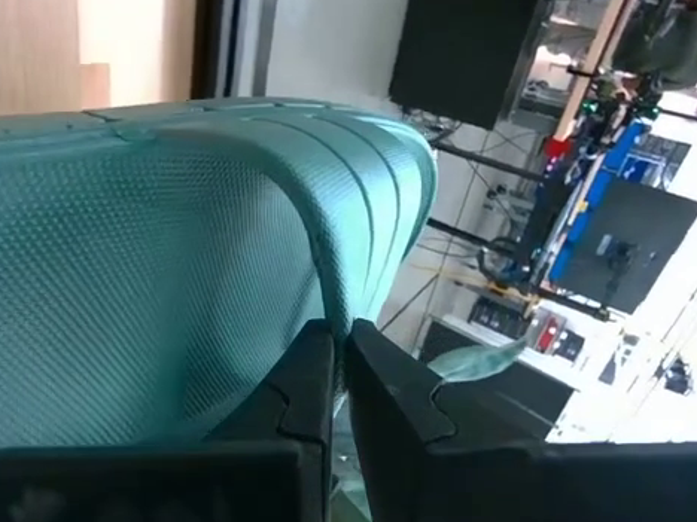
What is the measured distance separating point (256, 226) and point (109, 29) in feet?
0.46

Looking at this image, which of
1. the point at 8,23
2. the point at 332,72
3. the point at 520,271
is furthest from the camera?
the point at 520,271

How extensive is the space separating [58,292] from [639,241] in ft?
10.22

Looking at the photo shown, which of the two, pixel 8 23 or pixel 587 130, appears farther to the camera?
pixel 587 130

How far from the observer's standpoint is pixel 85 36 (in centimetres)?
18.6

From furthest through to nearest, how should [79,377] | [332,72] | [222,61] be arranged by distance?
[332,72]
[222,61]
[79,377]

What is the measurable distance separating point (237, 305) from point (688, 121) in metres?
4.96

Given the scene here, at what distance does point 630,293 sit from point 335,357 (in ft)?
10.44

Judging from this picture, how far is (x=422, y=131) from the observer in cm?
295.4

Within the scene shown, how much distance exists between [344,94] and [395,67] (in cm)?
46.6

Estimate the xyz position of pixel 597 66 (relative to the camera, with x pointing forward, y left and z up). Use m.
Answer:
(2.439, -1.202, 0.946)

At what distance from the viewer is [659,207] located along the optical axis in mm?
2665

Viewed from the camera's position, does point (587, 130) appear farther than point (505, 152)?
No

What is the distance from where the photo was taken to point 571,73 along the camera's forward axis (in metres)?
2.53

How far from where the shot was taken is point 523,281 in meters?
3.02

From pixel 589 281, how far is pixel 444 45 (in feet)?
5.26

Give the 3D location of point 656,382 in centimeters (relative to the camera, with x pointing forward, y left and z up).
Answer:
(491.0, -293.2, -116.9)

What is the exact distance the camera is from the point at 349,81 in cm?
213.2

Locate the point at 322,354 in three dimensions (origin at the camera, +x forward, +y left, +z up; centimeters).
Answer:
(8.6, 0.5, -1.7)

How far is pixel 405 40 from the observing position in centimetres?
238.0

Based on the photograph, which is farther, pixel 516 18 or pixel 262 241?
pixel 516 18

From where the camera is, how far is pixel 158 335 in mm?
116

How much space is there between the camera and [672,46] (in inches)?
105.14
